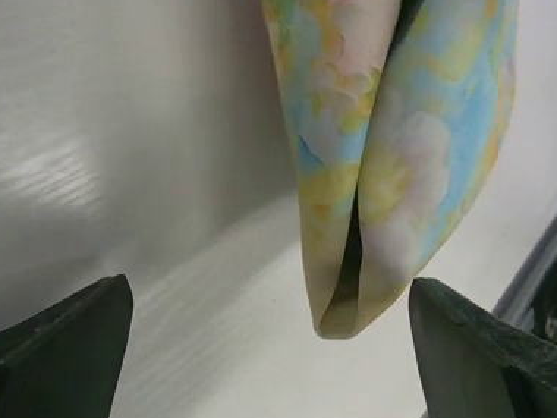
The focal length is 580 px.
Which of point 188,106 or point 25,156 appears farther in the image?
point 188,106

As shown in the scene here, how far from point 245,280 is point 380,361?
0.122 m

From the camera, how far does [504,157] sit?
1.326 ft

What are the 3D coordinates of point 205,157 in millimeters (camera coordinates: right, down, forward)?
(-24, -17, 190)

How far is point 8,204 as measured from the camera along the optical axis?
14.3 cm

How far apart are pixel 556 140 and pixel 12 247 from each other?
478mm

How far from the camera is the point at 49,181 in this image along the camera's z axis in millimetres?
150

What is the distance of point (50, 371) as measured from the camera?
0.100 m

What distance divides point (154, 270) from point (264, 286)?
5.4 cm

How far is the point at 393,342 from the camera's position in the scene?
0.308 metres

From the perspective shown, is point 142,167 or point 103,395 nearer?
point 103,395

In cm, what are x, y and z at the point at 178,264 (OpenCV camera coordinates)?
(-3.2, 1.8, 18.6)

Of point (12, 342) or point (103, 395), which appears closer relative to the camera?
point (12, 342)

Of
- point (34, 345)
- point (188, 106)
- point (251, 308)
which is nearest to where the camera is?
point (34, 345)

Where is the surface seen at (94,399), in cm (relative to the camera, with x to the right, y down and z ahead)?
(-3.9, 4.1, 12.2)

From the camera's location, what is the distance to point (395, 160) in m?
0.140

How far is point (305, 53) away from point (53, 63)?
6.4cm

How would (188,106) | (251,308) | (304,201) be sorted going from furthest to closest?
(251,308)
(188,106)
(304,201)

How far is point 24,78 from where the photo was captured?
142mm

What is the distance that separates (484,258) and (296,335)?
0.210m

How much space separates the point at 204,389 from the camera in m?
0.203

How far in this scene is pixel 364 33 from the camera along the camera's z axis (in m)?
0.132

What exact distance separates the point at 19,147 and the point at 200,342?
0.090 meters
